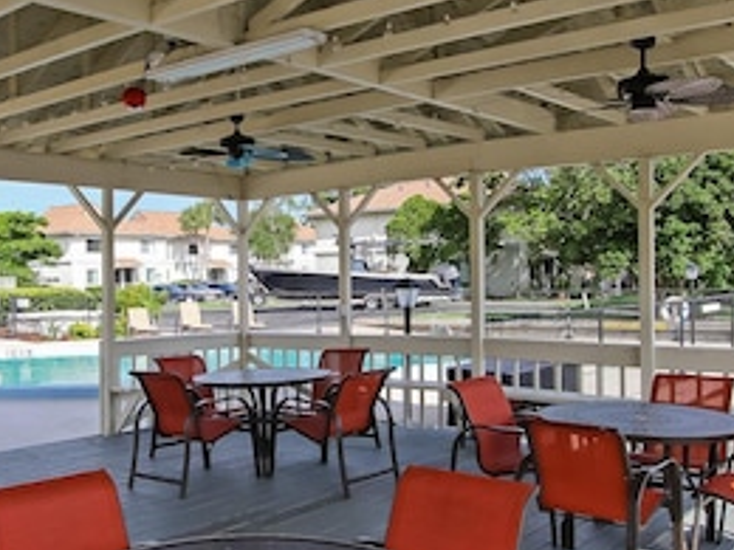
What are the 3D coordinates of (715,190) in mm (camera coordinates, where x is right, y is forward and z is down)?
(6690, 17108, -1631)

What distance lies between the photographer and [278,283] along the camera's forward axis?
3420 centimetres

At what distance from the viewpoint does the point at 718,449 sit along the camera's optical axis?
502 cm

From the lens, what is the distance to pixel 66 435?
8.00 metres

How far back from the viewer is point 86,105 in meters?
6.62

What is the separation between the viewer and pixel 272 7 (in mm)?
4267

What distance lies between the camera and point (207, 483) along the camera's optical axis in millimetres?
6022

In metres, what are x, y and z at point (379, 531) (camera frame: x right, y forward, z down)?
(0.05, 4.84, 1.50)

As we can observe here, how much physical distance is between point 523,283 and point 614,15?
51.3 ft

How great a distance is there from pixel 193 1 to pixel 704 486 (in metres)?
3.45

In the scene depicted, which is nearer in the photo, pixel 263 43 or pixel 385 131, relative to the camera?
pixel 263 43

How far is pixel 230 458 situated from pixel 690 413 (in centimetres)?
368

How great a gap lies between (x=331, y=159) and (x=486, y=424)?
4.15 meters

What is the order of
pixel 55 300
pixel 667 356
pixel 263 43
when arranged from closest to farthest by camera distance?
pixel 263 43, pixel 667 356, pixel 55 300

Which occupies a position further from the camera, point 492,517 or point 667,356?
point 667,356

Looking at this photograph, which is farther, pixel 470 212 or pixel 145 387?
pixel 470 212

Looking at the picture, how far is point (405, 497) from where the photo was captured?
266cm

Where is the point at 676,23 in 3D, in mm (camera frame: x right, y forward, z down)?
(1463, 4226, -1206)

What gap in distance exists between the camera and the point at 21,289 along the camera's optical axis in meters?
22.8

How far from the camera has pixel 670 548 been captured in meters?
4.64

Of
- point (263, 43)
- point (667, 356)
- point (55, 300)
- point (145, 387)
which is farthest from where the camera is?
point (55, 300)

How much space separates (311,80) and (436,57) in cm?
84

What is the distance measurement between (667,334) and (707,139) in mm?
8529
